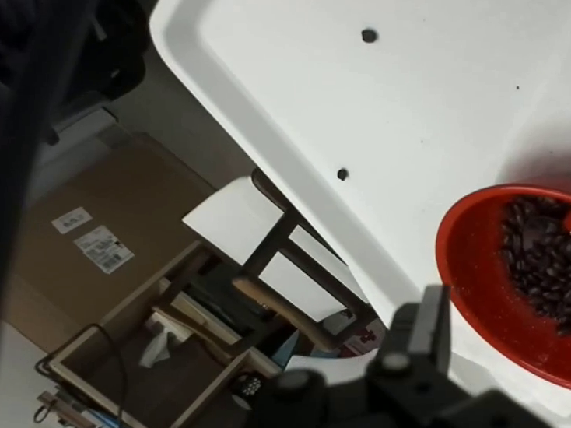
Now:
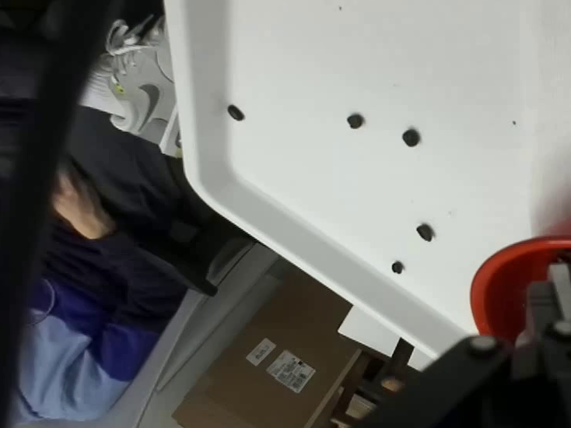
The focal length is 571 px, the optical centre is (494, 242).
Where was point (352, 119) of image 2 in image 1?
[366, 33]
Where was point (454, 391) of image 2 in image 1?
on the gripper
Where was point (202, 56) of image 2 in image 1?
out of view
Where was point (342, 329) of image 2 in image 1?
[188, 218]
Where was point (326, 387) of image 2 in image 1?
[145, 274]
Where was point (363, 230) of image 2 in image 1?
[323, 132]
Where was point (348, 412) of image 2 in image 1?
[174, 305]
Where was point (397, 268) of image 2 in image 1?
[341, 175]
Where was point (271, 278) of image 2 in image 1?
[100, 143]
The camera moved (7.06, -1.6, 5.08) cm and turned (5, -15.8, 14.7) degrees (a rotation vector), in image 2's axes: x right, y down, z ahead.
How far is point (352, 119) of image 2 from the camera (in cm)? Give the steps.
In image 1: (366, 33)
Lens distortion: small
Corrected for the turn = (366, 33) rotated by (-5, 15.8, -14.7) degrees = (486, 111)
Parallax in x = 486 − 352 = 134 px
Pixels from centre = 486 − 494 = -8 px
Depth = (focal length × move right − pixels from centre × move ahead) ÷ parallax = (571 × 7.06 − (-8) × 5.08) ÷ 134 = (4031.26 − (-40.64)) ÷ 134 = 4071.9 ÷ 134 = 30.4 cm
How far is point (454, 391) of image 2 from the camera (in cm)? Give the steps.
In image 1: it moves with the camera, so can't triangulate
Depth ≈ 10.5 cm
